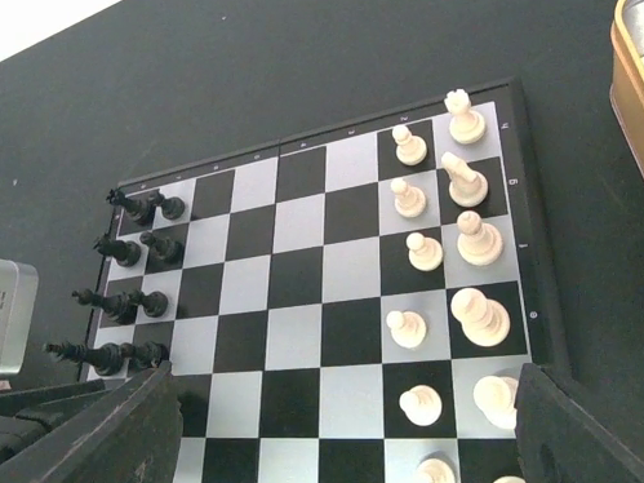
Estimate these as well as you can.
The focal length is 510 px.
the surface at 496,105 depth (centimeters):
25
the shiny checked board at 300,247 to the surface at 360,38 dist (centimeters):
16
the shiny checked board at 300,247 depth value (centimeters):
27
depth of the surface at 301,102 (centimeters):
34
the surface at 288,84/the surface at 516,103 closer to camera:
surface at 516,103
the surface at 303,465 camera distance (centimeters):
23
